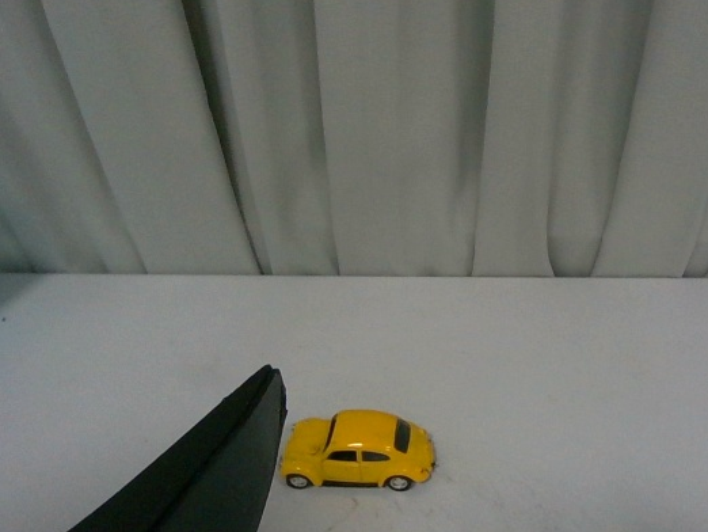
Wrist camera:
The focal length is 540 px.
What is the maximum extent of the toy at (360,448)?
A: 103mm B: 63mm
A
